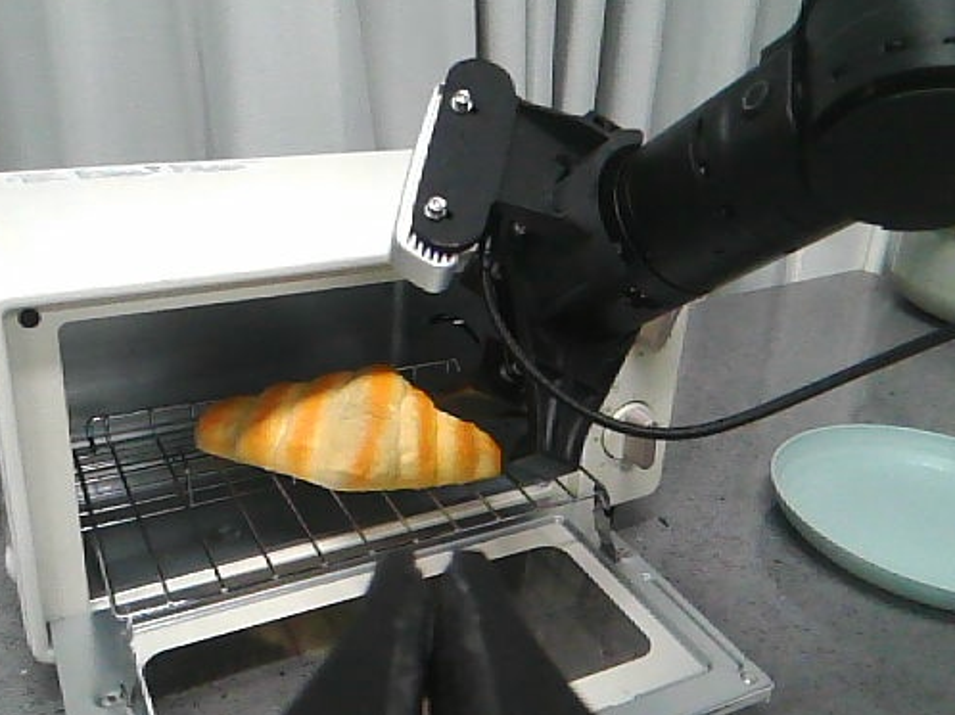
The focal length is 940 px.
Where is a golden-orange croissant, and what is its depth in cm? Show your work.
Location: (346, 432)
Endpoints: (196, 428), (478, 428)
Apparent size = 478 - 196 = 282 px
Physical size ≈ 14.5 cm
Distance from the camera = focal length × physical size / apparent size = 940 × 14.5 / 282 = 48.3 cm
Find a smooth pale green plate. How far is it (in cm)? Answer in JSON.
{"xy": [929, 514], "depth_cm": 61.6}
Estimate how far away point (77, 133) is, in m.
0.632
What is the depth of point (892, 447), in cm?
66.9
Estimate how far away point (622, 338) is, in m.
0.353
